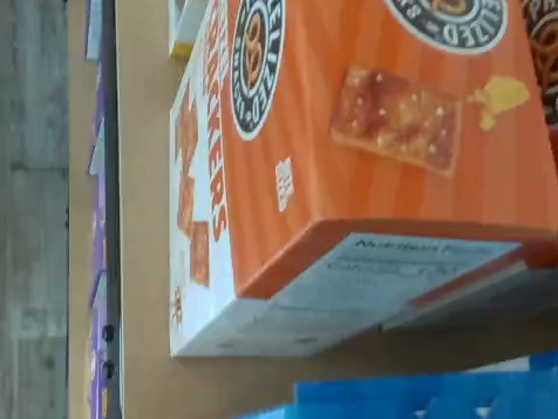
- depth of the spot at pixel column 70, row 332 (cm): 97.1
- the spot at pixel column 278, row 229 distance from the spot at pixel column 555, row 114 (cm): 12.5
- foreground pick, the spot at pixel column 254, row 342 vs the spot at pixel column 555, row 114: spot at pixel column 555, row 114
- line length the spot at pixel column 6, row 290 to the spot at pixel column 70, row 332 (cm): 13.0
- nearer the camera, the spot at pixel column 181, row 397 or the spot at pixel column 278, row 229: spot at pixel column 278, row 229
